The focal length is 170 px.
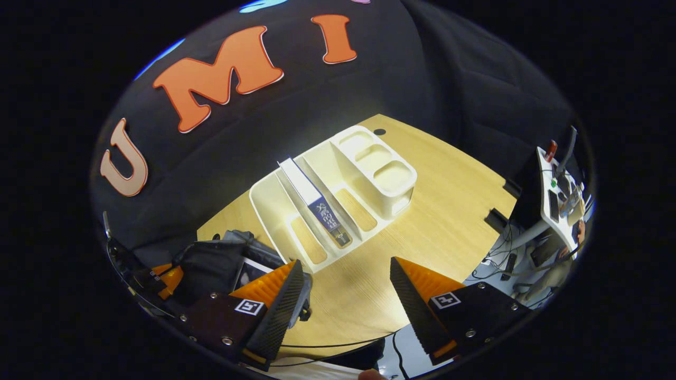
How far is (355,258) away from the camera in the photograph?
38.4cm

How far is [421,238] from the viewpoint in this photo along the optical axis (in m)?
0.364

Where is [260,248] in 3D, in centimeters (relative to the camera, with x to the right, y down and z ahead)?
(-23.8, 18.4, 44.6)

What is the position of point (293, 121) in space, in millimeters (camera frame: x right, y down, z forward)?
(-168, -302, 547)

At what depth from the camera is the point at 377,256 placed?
0.370m

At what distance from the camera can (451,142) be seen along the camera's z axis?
0.891 m

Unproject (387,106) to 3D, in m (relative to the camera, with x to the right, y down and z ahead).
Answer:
(0.241, -0.505, 0.724)

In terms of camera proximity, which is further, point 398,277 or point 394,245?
point 394,245

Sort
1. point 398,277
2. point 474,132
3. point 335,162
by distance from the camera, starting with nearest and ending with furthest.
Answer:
point 398,277 < point 335,162 < point 474,132

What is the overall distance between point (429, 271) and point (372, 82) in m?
0.777

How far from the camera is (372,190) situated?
14.48 inches

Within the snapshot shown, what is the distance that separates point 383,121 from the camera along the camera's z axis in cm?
69.1

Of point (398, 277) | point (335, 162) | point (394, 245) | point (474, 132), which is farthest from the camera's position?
point (474, 132)

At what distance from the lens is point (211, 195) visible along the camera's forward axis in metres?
0.547

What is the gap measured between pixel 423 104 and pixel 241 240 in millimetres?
1201

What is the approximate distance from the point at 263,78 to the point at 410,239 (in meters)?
0.654

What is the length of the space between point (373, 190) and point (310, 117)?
427 millimetres

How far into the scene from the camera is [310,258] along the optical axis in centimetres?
42.3

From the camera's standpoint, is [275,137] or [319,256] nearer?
[319,256]

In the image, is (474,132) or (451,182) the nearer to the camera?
(451,182)

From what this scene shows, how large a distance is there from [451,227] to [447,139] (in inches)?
34.20

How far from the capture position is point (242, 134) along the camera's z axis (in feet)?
1.525

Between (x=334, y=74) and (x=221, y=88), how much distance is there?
1.292 feet
